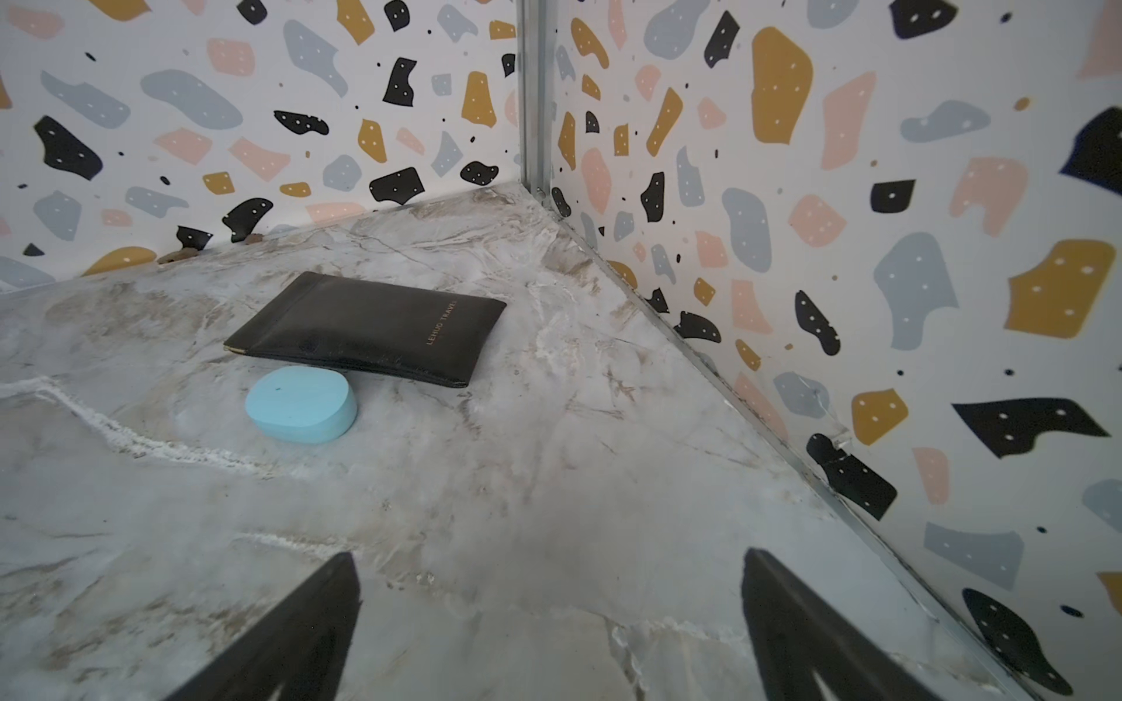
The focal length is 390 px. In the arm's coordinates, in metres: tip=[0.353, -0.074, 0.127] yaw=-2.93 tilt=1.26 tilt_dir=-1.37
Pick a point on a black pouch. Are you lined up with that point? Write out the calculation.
Black pouch: pixel (336, 322)
Going straight down, the gripper lands at: (547, 666)
Gap right in the picture: about -0.151 m
Gap up in the picture: about 0.176 m
Picture right, in the arm's axes = (cos(yaw), sin(yaw)) = (cos(-2.93), sin(-2.93)) = (-0.978, -0.210)
Picture up, in the arm's axes = (-sin(yaw), cos(yaw)) = (0.210, -0.978)
Move = gap right * picture right + gap up * picture up = -0.151 * (-0.978, -0.210) + 0.176 * (0.210, -0.978) = (0.185, -0.140) m
Target = tip + move = (0.353, -0.074) + (0.185, -0.140) = (0.538, -0.214) m
Length of the move = sqrt(0.185^2 + (-0.140)^2) = 0.232 m
Lined up (within 0.02 m)? 0.232 >= 0.02, so no
